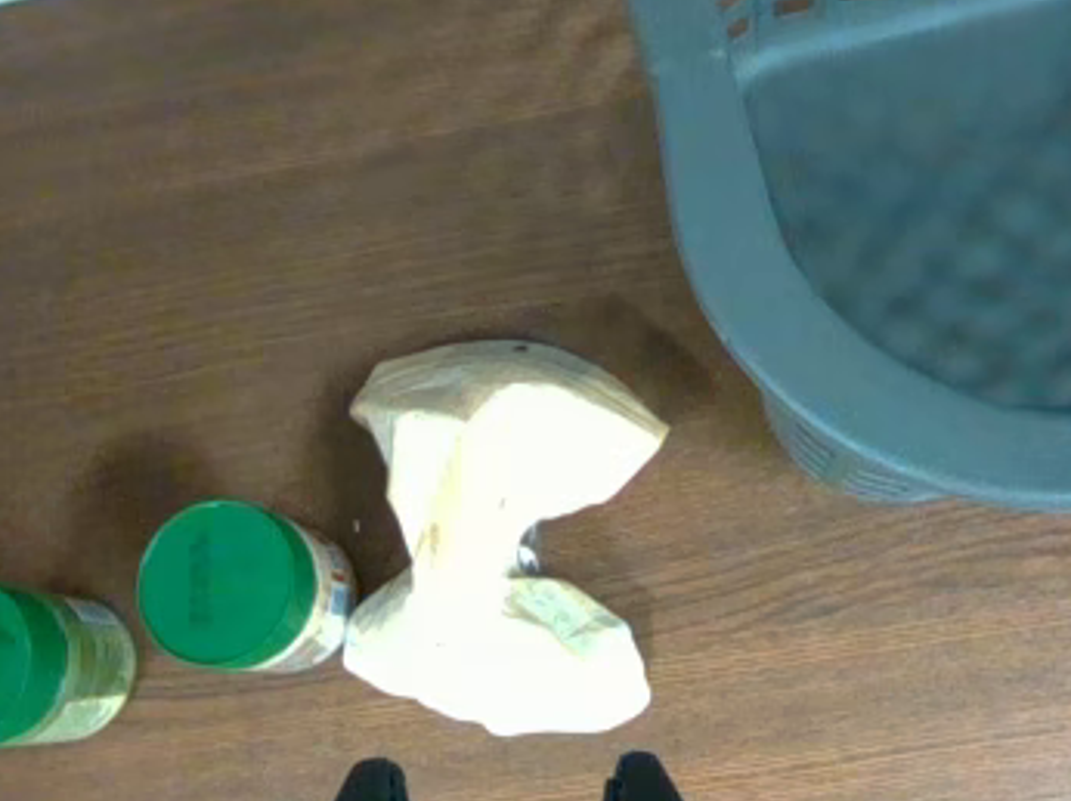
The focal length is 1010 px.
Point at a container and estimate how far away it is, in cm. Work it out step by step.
Pixel: (7, 657)
Opposite edges: (9, 589), (9, 743)
Size in the image = 743 - 589 = 154 px
Actual size ≈ 6.2 cm
Depth = focal length * actual size / size in the image = 1010 * 6.2 / 154 = 40.7 cm
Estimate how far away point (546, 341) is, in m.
0.49
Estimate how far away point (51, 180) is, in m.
0.55
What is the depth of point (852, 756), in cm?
42.9
